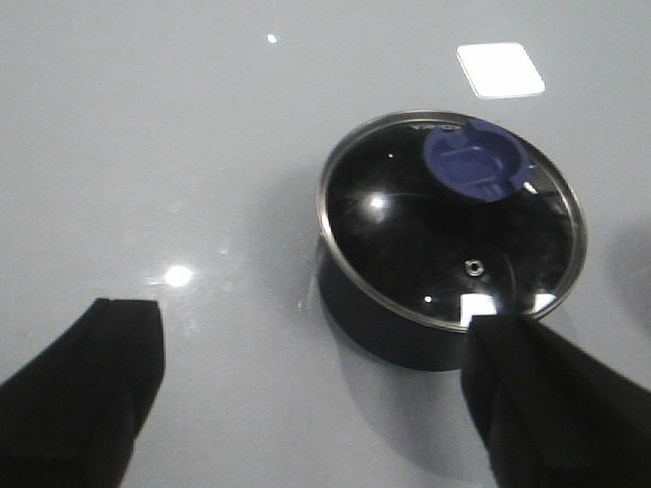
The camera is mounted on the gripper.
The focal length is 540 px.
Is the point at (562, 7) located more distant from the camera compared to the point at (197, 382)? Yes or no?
yes

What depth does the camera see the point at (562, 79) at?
Somewhere near 574 mm.

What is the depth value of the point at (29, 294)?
Somewhere near 388 mm.

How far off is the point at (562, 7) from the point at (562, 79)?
approx 140 mm

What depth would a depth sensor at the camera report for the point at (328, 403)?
Depth: 367 mm.

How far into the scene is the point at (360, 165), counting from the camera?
Estimated at 370 mm.

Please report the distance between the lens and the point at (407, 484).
345 mm or so.

